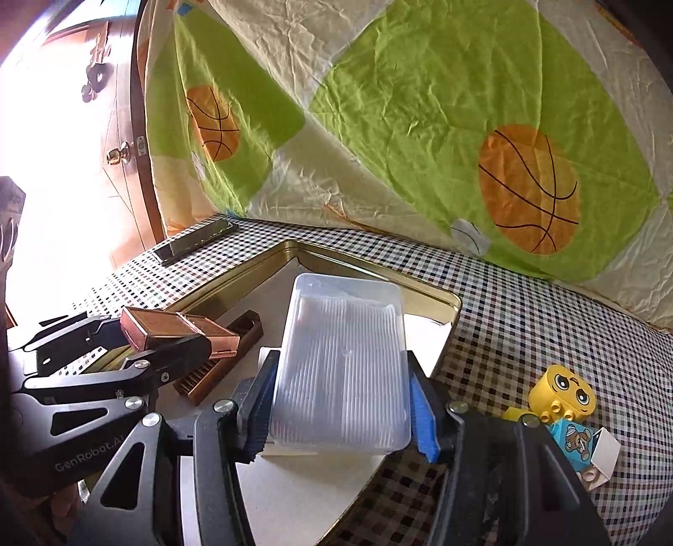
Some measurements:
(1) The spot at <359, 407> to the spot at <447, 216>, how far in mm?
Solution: about 303 mm
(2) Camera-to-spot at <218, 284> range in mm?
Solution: about 225 mm
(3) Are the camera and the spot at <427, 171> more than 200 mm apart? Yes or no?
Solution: yes
